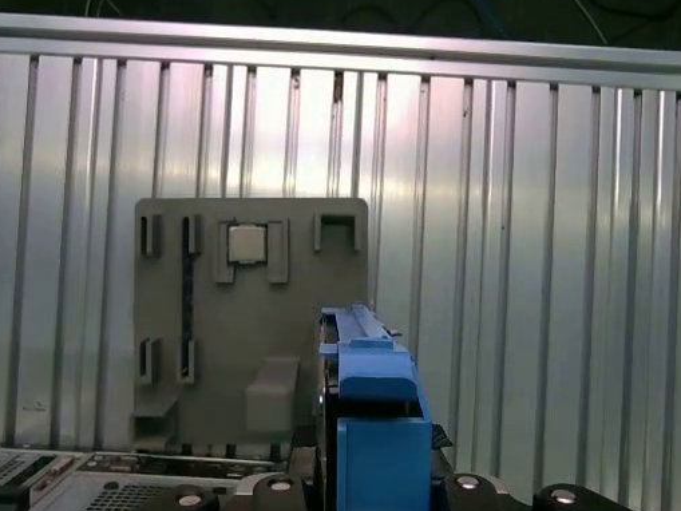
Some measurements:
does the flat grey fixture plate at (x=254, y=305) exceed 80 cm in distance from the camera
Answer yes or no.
no
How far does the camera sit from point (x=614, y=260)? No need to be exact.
Point (x=614, y=260) sits 49 cm from the camera.
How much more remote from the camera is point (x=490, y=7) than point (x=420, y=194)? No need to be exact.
The difference in camera distance, point (x=490, y=7) minus point (x=420, y=194), is 85 cm.
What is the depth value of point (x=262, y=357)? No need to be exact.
The scene depth at point (x=262, y=357) is 47 cm.
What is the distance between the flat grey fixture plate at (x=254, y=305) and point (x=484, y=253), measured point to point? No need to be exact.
Straight-line distance, the flat grey fixture plate at (x=254, y=305) to point (x=484, y=253): 21 cm.
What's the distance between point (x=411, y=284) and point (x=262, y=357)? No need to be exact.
Straight-line distance, point (x=411, y=284) to point (x=262, y=357): 15 cm.
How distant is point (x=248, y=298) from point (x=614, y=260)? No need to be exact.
In the real scene, point (x=614, y=260) and point (x=248, y=298) are separated by 34 cm, point to point.
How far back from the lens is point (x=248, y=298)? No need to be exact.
In camera coordinates, point (x=248, y=298) has a depth of 47 cm.
